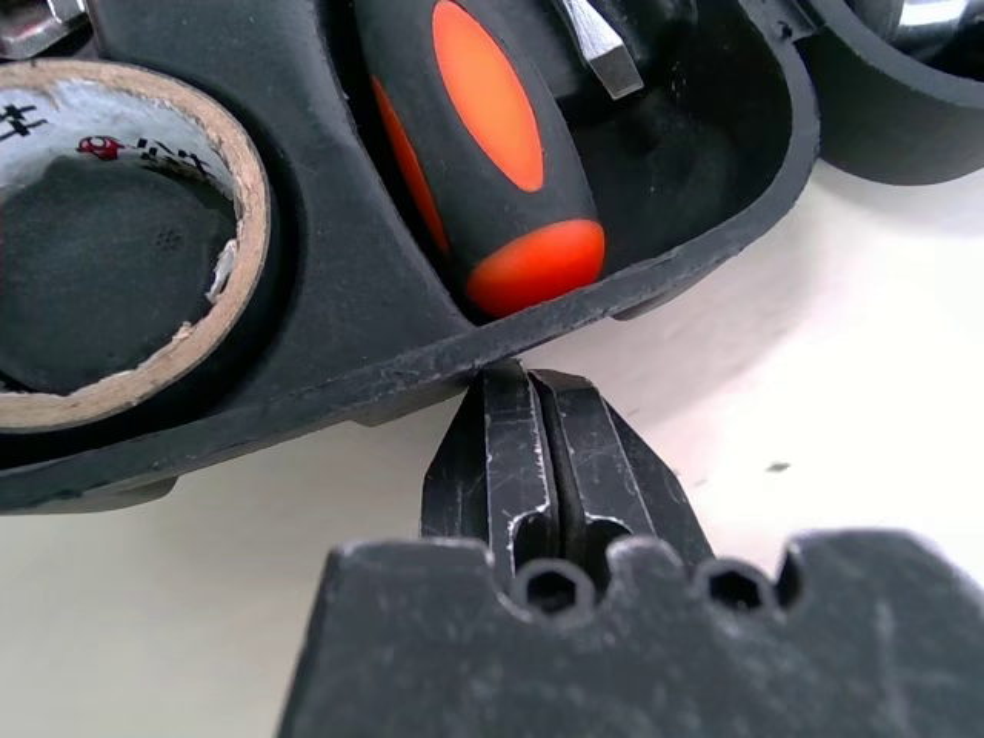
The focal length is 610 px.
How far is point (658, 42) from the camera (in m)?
0.114
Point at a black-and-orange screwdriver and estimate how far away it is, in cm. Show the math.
Location: (480, 137)
Opposite edges: (402, 169), (559, 109)
Apparent size = √((559 - 402)² + (169 - 109)²) = 168 px
Real size ≈ 2.6 cm
Depth = focal length × real size / apparent size = 610 × 2.6 / 168 = 9.4 cm
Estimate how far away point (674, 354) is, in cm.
11.7
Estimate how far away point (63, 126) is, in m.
0.094
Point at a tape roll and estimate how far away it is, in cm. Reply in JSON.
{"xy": [94, 111], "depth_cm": 9.2}
